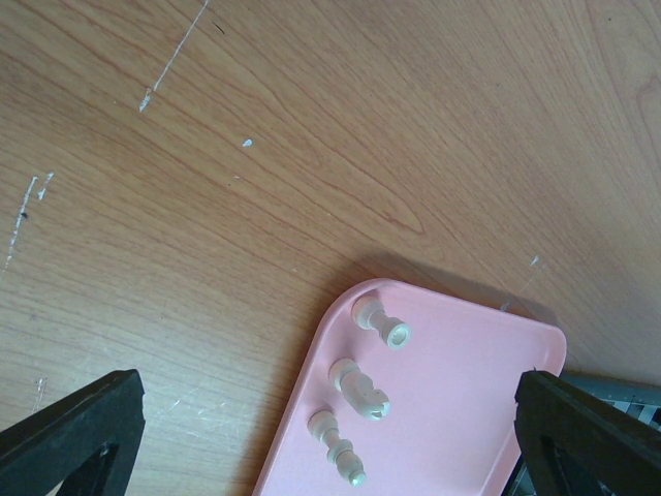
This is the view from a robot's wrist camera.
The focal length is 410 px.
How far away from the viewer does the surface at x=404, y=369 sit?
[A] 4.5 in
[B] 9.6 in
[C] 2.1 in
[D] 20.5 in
[B]
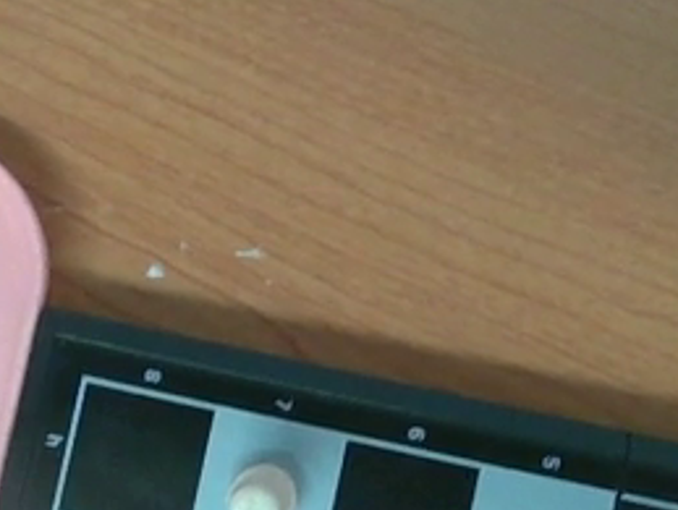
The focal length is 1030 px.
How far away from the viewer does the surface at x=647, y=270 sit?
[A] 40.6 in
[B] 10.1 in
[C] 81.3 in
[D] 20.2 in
[B]
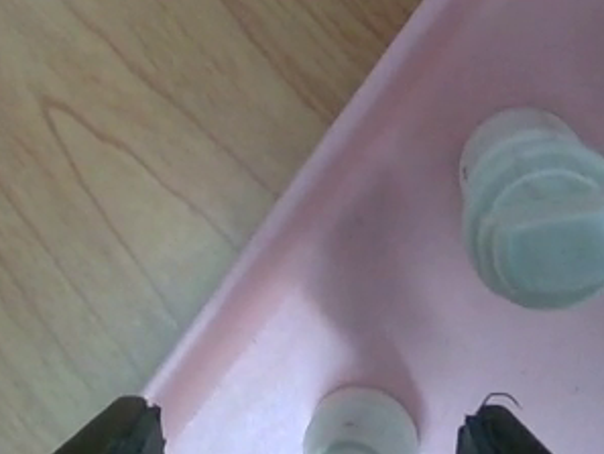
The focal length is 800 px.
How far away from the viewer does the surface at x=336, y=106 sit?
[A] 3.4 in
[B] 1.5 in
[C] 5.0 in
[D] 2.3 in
[C]
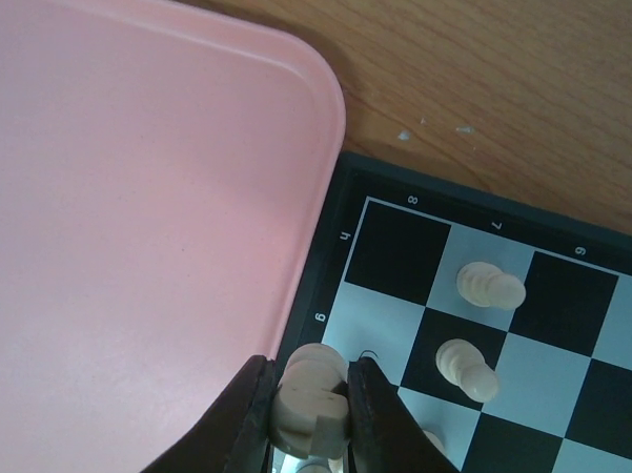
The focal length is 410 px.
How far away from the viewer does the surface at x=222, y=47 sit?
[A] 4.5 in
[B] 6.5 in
[B]
